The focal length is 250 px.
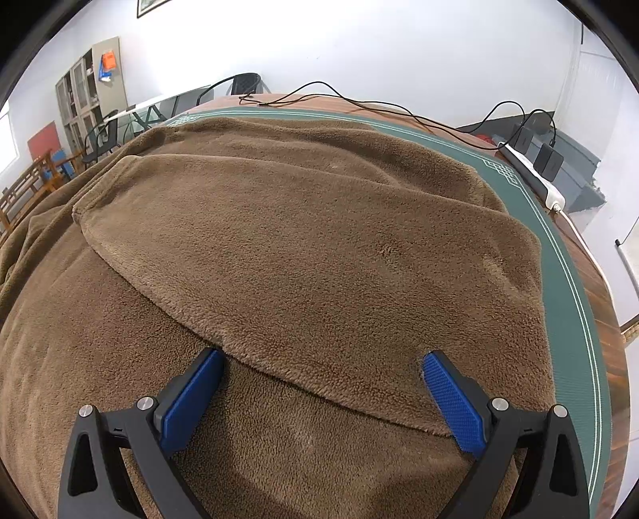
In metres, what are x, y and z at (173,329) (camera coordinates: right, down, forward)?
(-0.076, 0.024, 0.106)

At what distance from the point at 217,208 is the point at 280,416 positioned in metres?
0.142

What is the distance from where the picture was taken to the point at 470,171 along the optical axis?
179mm

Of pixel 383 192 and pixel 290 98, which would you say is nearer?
pixel 383 192

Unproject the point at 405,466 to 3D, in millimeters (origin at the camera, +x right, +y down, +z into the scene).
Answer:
(34, 76, 76)

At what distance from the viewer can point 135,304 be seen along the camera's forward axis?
111 millimetres

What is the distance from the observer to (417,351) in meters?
0.107

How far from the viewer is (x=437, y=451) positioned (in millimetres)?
79

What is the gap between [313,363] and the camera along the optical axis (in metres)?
0.101

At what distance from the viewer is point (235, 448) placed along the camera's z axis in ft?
0.252

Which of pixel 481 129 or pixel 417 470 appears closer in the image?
pixel 417 470

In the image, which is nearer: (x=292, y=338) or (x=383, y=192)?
(x=292, y=338)

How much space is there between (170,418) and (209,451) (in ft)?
0.102

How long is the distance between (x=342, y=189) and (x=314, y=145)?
0.103 meters

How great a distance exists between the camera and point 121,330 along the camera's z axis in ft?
0.328

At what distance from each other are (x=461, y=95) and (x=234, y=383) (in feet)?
6.821

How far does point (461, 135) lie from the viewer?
17.12 inches

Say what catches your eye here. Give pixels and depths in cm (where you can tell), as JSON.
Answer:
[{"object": "green-matted counter", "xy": [559, 280]}, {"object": "fuzzy brown fleece garment", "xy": [304, 256], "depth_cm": 13.6}]
